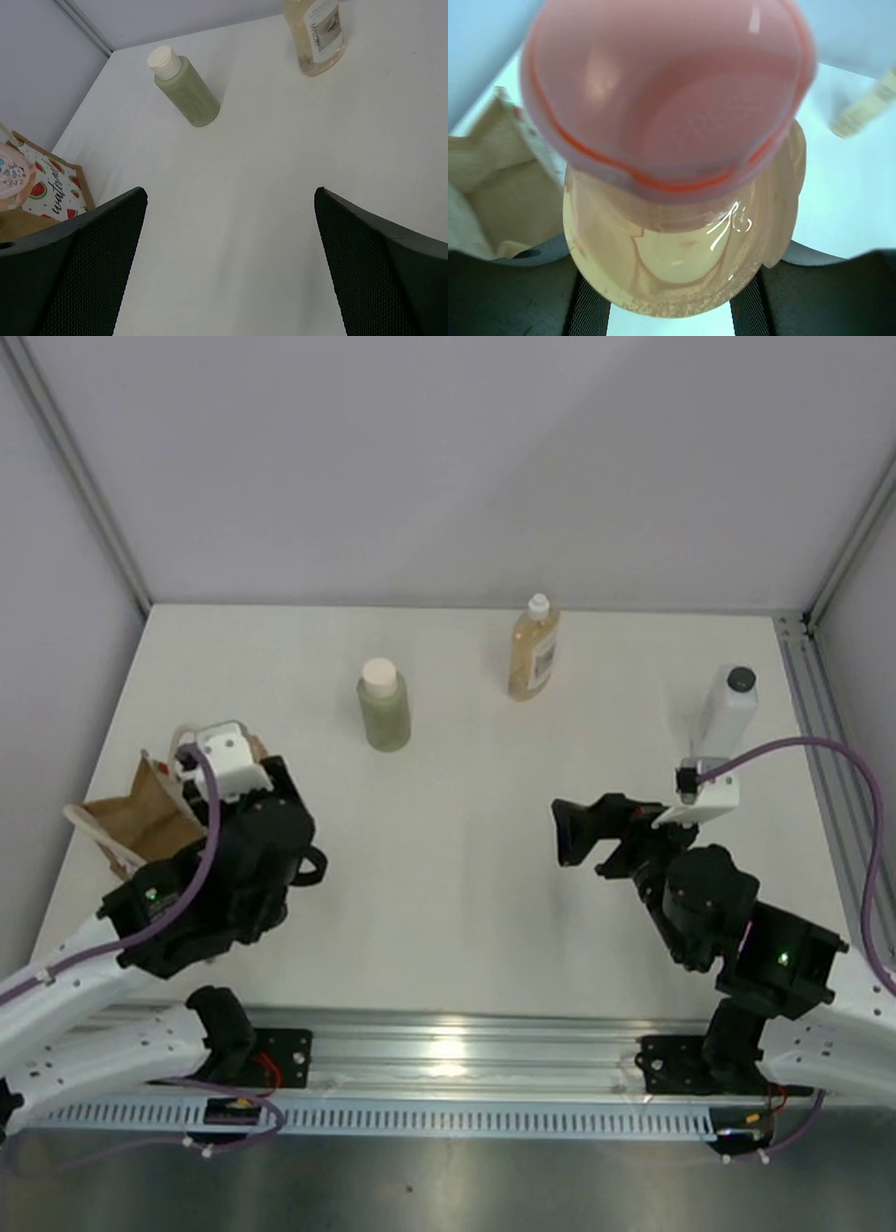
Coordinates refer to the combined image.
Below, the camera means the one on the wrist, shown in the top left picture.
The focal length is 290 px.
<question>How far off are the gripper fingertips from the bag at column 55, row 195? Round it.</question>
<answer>Looks like 0.43 metres.</answer>
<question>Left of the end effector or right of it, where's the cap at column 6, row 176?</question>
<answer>Left!</answer>
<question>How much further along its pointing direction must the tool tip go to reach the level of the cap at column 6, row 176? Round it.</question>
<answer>About 0.15 metres.</answer>
